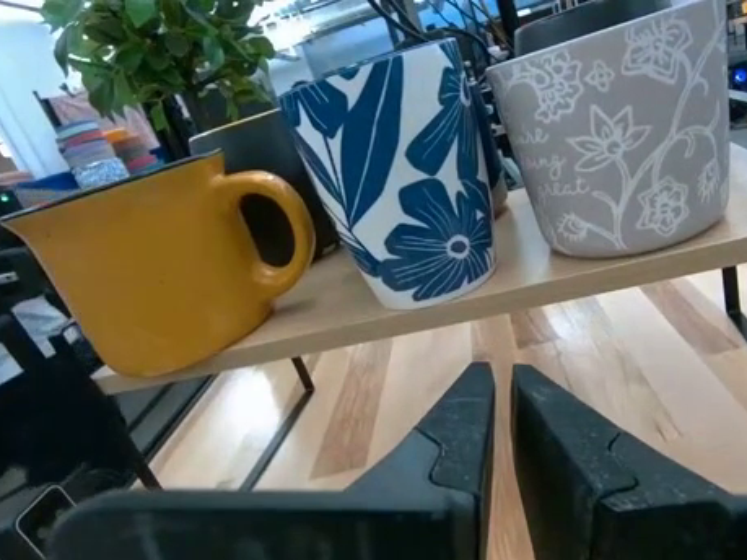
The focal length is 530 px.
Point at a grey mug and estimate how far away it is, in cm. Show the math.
Location: (617, 139)
Edge pixels: (508, 132), (729, 125)
Span in the image = √((729 − 508)² + (132 − 125)²) = 221 px
Real span ≈ 9.3 cm
Distance from the camera = focal length × real span ÷ span in the image = 530 × 9.3 ÷ 221 = 22.3 cm
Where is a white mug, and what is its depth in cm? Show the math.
Location: (397, 179)
Edge pixels: (364, 63), (446, 300)
Span in the image = √((446 − 364)² + (300 − 63)²) = 251 px
Real span ≈ 11.1 cm
Distance from the camera = focal length × real span ÷ span in the image = 530 × 11.1 ÷ 251 = 23.4 cm
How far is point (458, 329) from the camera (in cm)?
55.1
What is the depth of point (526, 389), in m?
0.089
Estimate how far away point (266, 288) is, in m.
0.305
